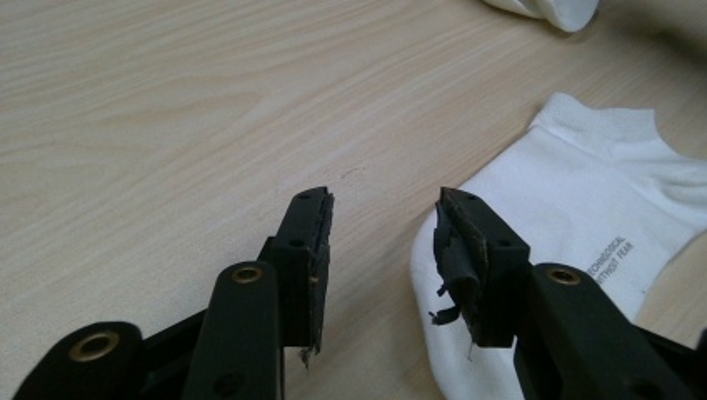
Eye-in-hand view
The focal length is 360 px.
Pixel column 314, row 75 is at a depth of 7.2 in.
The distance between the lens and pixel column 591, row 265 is 5.8 in.
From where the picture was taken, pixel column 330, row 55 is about 7.6 in away.
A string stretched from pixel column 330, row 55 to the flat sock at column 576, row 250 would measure 5.9 in.
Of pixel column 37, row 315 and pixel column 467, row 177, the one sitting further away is pixel column 467, row 177.
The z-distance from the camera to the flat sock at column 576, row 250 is 5.9 in.
